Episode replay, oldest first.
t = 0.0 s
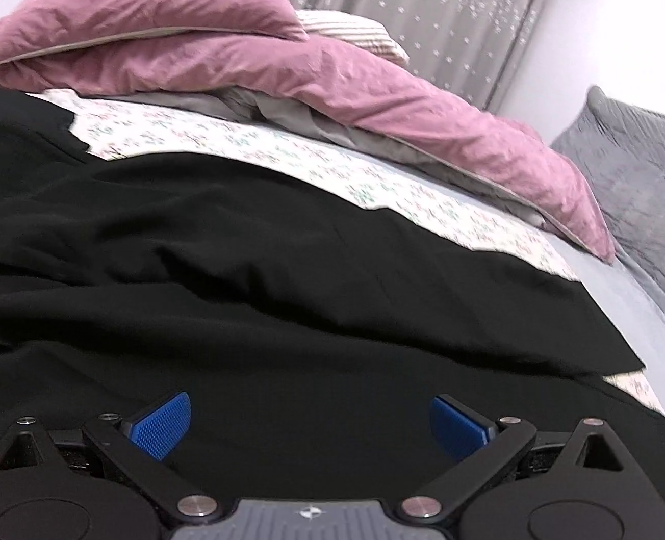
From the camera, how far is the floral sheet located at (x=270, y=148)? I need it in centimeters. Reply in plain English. Looks like 53.7 cm.
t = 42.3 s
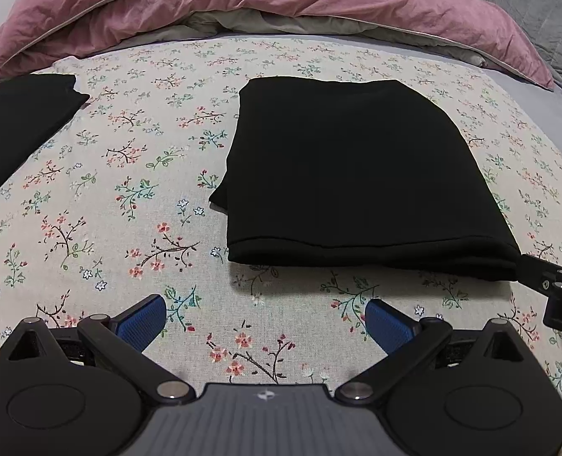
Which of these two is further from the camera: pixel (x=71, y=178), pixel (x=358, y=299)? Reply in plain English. Pixel (x=71, y=178) is further away.
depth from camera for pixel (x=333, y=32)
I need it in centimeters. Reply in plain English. About 57.8 cm.
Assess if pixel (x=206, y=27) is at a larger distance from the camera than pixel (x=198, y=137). Yes.
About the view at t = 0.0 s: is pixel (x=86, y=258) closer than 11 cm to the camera No.
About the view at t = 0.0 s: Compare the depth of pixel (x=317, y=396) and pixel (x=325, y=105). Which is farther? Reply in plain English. Pixel (x=325, y=105), it's more distant.
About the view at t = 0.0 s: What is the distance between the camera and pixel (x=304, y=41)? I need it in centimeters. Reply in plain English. I'd estimate 60.8 cm.
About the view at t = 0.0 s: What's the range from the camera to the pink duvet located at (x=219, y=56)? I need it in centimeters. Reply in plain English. Roughly 55.1 cm.
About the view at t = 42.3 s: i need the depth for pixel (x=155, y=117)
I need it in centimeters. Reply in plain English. About 33.2 cm.
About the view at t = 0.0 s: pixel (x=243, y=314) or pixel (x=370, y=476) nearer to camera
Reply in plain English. Pixel (x=370, y=476) is nearer.
